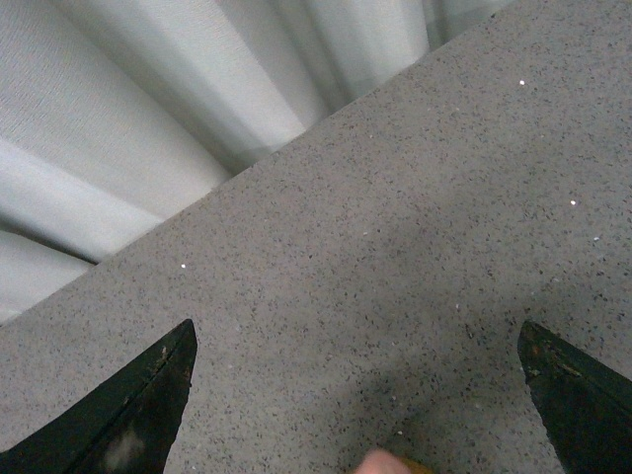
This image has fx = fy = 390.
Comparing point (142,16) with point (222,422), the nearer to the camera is point (142,16).
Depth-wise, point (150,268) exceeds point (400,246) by 80 millimetres.
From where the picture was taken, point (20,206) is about 326 millimetres away.
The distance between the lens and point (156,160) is 319 millimetres.
